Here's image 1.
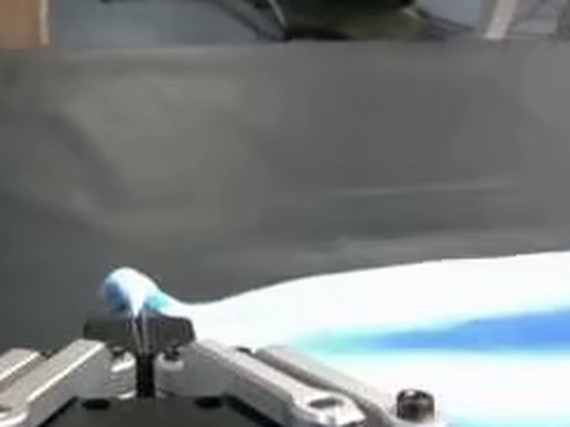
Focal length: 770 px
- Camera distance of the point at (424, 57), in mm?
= 526
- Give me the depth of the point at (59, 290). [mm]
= 319
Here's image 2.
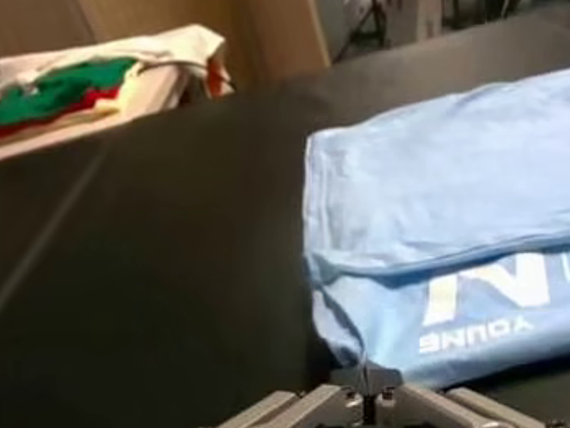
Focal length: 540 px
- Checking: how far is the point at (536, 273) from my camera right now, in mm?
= 252
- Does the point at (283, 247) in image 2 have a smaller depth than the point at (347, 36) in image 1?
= yes
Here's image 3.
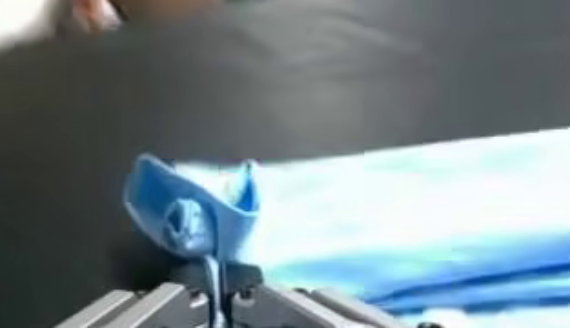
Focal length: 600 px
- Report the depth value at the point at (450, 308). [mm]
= 265
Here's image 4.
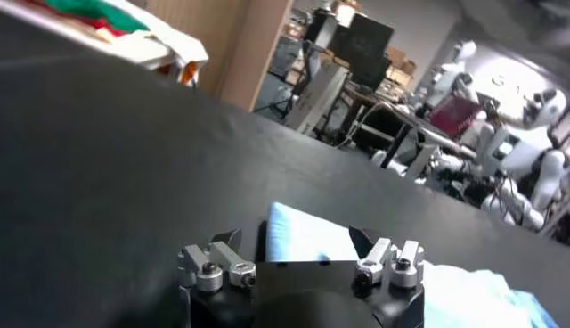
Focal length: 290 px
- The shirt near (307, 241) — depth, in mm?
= 259
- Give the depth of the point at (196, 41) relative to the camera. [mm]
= 1035
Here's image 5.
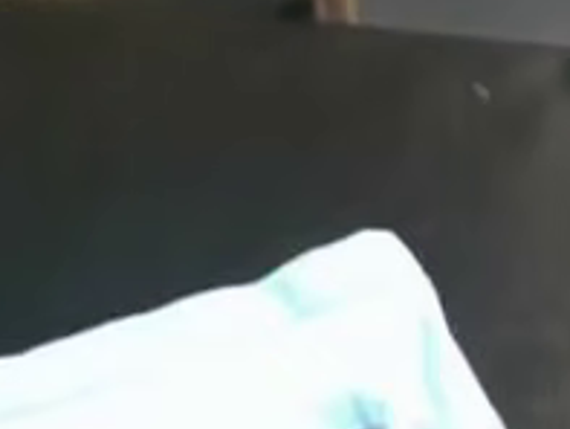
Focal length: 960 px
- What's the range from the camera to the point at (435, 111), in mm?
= 327
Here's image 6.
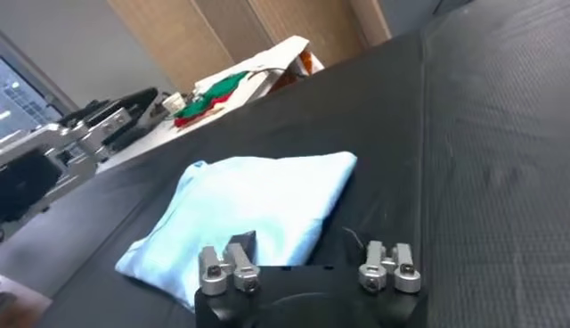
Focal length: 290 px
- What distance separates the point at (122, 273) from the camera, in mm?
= 422
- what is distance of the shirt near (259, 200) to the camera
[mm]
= 294
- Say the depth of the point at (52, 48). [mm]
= 2294
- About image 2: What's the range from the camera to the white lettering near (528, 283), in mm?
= 249
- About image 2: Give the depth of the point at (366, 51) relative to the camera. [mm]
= 3442
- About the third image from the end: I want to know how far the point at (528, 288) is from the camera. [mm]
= 402
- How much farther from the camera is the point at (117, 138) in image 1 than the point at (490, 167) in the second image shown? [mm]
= 56
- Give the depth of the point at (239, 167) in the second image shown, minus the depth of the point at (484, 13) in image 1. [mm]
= -1396
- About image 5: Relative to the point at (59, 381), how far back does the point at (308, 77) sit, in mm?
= 93
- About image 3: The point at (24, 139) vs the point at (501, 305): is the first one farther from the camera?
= yes
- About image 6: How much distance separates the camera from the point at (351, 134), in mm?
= 369
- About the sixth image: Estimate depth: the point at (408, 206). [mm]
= 241
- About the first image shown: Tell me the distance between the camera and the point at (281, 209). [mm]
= 386
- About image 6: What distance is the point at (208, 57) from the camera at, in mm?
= 2187
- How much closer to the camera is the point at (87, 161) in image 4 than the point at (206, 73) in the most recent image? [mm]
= 1982
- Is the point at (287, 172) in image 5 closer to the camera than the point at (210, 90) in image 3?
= yes
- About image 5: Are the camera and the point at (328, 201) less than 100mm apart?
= no
